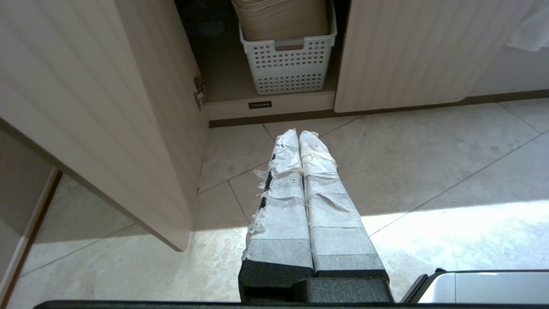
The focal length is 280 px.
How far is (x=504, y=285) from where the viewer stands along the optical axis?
40.4 centimetres

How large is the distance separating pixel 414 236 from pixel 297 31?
2.003ft

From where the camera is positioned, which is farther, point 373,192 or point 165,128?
point 373,192

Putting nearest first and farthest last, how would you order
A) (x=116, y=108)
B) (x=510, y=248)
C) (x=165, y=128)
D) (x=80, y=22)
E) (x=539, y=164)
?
(x=80, y=22) < (x=116, y=108) < (x=165, y=128) < (x=510, y=248) < (x=539, y=164)

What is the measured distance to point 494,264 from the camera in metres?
0.652

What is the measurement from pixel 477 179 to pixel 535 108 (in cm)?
36.5

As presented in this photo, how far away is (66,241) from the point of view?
75.0 cm

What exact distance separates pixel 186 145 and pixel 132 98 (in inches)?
9.12

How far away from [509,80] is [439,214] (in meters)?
0.471

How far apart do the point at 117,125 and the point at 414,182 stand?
737mm

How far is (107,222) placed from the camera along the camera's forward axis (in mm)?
775

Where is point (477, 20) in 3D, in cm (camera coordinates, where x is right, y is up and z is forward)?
(46.5, 31.6, 62.8)

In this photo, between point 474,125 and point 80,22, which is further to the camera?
point 474,125

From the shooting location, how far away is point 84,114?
36.2cm

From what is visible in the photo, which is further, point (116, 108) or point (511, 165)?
point (511, 165)

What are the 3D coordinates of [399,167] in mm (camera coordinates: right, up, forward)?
(365, -27, 807)

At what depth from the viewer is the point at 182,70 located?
679mm

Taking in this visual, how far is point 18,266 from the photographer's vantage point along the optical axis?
0.712 meters

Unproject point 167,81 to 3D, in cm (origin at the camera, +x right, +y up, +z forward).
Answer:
(-22.7, 16.4, 59.5)

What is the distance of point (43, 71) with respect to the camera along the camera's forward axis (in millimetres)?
308

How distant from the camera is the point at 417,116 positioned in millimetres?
899

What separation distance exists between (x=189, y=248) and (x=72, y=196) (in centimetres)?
41.3

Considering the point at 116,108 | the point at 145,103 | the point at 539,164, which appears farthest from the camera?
the point at 539,164
